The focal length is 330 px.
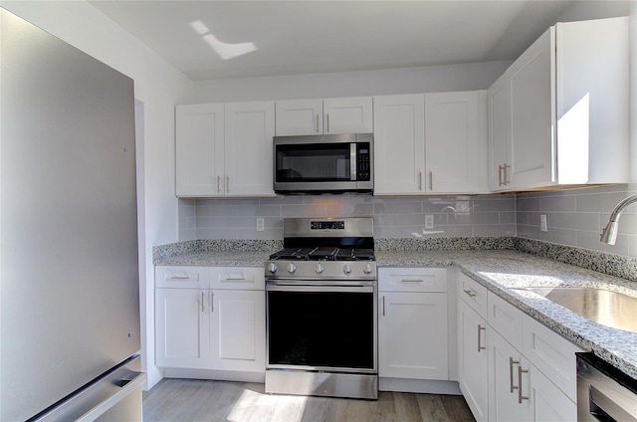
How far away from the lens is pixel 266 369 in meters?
2.18

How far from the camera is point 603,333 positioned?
87cm

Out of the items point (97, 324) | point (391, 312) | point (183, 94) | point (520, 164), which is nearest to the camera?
point (97, 324)

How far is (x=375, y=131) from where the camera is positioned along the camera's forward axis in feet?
7.85

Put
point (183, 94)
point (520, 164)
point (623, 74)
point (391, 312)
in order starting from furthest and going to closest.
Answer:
1. point (183, 94)
2. point (391, 312)
3. point (520, 164)
4. point (623, 74)

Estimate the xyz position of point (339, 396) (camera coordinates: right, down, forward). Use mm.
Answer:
(137, 1193, 2090)

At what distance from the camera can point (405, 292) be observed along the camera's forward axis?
6.93ft

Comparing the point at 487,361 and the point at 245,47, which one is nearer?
the point at 487,361

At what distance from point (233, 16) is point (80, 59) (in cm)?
134

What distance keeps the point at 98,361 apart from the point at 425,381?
6.47 ft

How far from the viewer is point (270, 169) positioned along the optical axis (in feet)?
8.16

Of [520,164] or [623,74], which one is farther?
[520,164]

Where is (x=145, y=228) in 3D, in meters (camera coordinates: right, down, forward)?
(-1.17, 0.12, 2.21)

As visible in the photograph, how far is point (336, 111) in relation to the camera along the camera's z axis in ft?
7.95

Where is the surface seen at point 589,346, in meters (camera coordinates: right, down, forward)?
(0.69, 0.35, 0.83)

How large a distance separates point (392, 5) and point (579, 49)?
0.95 metres

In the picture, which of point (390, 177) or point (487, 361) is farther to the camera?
point (390, 177)

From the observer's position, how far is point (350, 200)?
2.69m

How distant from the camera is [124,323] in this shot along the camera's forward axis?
980 millimetres

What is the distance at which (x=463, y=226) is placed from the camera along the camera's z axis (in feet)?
8.61

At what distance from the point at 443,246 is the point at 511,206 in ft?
2.03

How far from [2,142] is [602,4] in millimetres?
2394

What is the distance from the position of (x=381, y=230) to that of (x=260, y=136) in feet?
4.02
